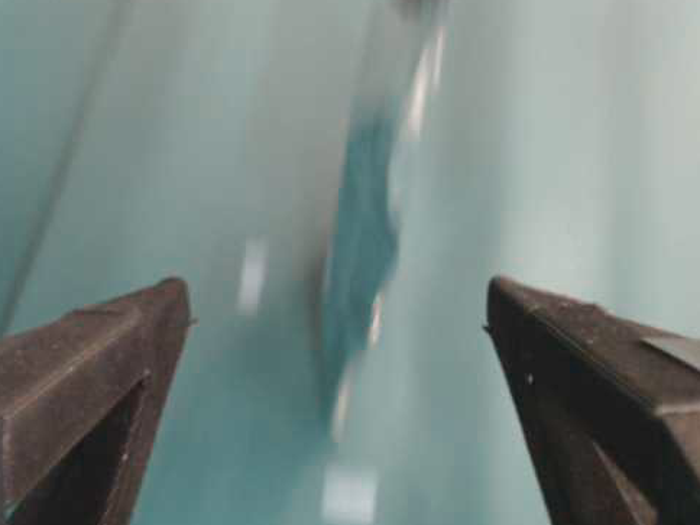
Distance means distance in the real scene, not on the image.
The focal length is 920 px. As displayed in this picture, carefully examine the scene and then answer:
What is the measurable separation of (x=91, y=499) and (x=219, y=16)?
14.78 inches

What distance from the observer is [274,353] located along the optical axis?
0.347 metres

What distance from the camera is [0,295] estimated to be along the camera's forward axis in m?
0.349

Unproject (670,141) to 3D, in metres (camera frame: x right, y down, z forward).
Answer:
(0.154, -0.058, 0.438)

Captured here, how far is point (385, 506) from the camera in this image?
317 mm

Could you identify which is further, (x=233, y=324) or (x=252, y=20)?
(x=252, y=20)

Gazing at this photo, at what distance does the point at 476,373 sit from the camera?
13.80 inches

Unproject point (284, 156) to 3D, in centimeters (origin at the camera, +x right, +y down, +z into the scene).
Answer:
(-2.9, -4.7, 40.7)

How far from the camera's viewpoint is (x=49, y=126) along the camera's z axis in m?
0.407

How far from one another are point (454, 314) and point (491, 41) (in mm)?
174

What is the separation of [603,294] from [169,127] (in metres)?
0.202

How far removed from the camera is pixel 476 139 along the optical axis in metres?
0.425

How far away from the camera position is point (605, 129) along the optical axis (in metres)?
0.438

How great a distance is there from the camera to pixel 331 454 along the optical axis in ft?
1.070

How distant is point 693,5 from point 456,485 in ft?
1.078

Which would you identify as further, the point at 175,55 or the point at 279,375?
the point at 175,55
